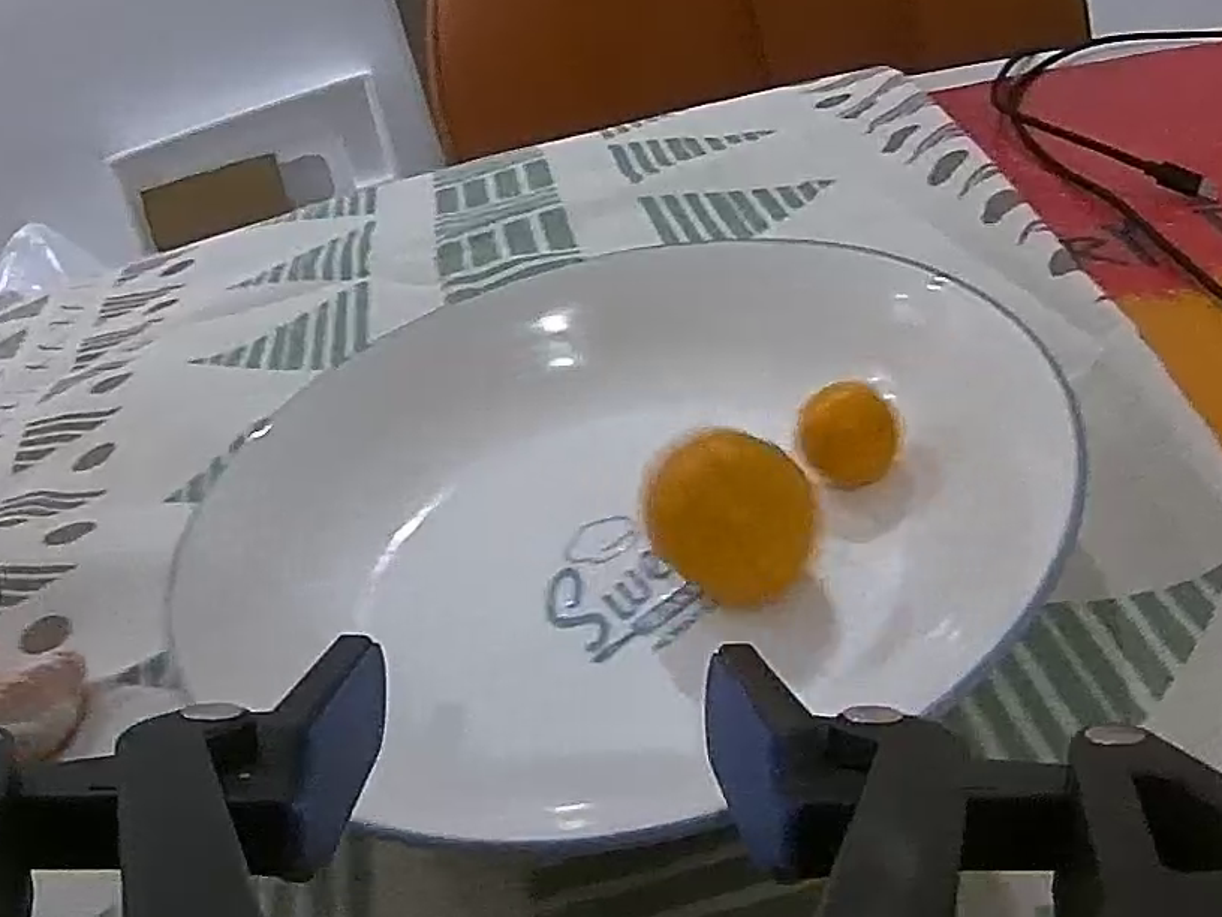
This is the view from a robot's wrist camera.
the plate at (445, 492) / the large orange at (728, 505) distance: 99 mm
depth at the plate at (445, 492): 309 mm
measured depth of the large orange at (728, 505): 236 mm
required jaw opening for the large orange at (728, 505): 40 mm
